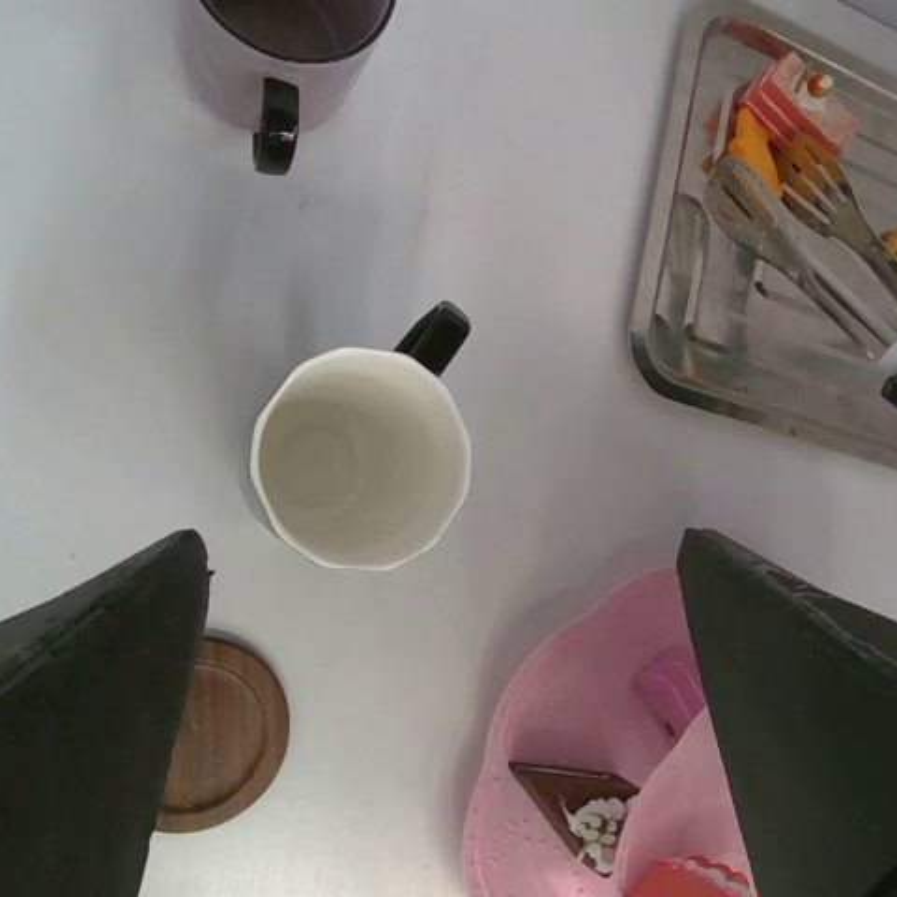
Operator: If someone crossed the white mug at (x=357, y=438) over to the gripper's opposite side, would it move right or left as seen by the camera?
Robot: Right.
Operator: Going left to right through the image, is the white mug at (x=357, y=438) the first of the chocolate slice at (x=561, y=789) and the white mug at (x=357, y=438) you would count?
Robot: Yes.
